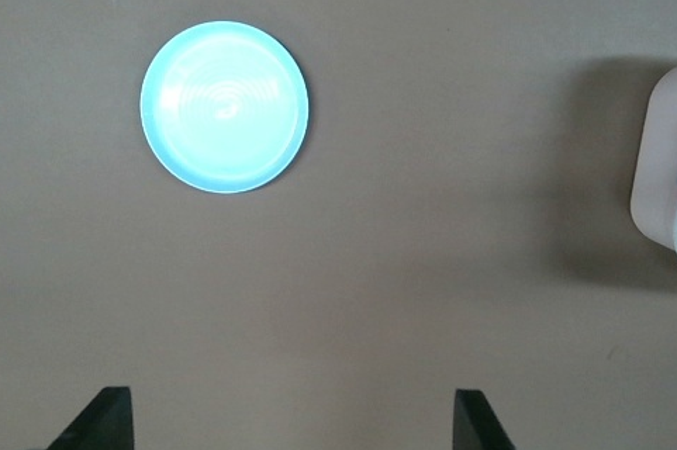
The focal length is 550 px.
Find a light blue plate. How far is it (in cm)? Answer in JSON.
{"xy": [224, 92], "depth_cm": 60.5}
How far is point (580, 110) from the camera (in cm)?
60.3
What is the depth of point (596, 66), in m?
0.595
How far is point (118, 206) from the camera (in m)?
0.634
